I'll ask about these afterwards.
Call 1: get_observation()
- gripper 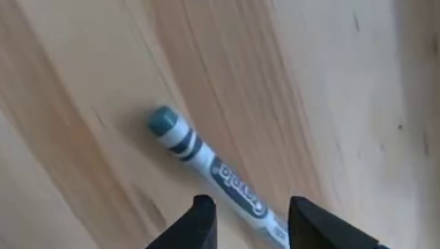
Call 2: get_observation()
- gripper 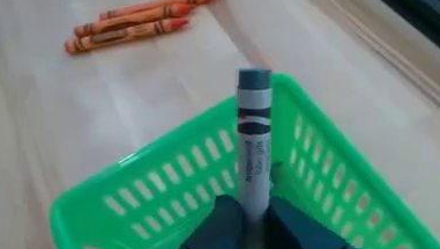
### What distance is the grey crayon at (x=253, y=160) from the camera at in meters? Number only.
0.096

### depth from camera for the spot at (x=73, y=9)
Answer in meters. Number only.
0.306

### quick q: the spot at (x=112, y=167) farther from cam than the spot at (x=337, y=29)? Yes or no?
No.

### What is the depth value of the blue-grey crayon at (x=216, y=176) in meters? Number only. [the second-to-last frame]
0.117

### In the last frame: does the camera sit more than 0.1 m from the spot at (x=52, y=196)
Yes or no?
Yes.

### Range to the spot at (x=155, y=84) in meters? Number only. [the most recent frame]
0.248

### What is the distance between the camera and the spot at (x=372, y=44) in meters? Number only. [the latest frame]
0.229

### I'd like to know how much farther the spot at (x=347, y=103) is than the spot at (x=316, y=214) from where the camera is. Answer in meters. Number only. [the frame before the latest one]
0.035

